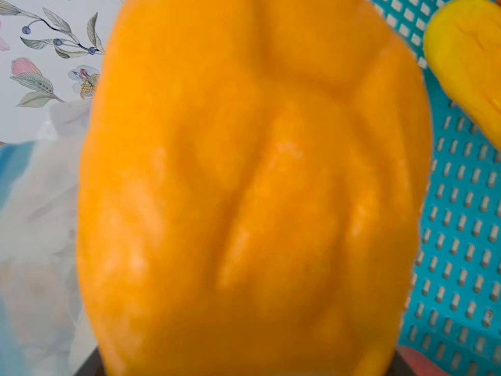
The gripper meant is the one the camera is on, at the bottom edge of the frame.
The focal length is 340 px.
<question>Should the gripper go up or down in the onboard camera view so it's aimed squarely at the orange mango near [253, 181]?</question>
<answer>Up</answer>
